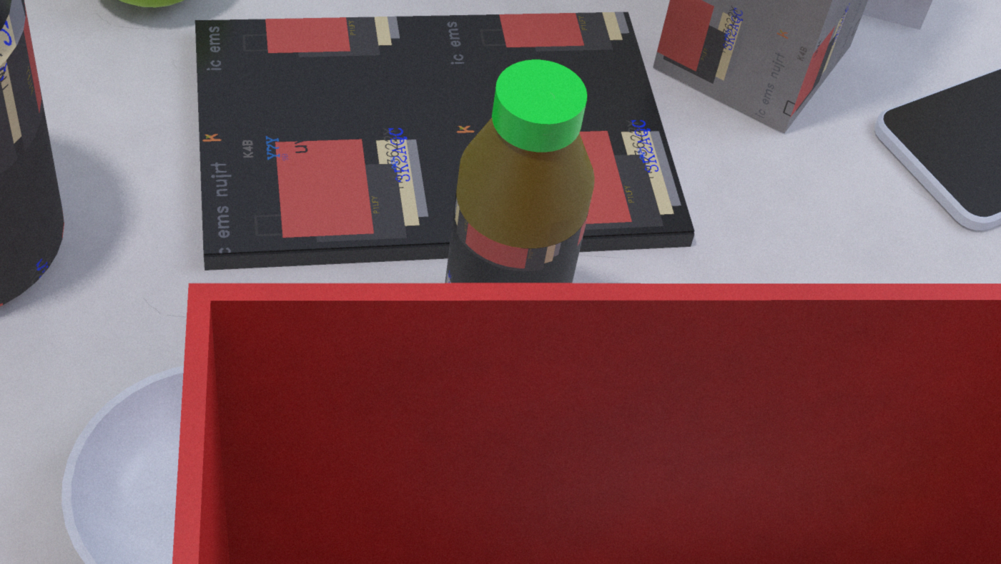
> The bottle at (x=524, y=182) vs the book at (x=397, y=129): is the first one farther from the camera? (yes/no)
no
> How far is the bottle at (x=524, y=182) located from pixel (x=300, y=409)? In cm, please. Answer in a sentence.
The distance from the bottle at (x=524, y=182) to pixel (x=300, y=409) is 17.8 cm.
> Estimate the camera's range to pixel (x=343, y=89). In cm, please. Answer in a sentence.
The depth at pixel (x=343, y=89) is 64.5 cm.
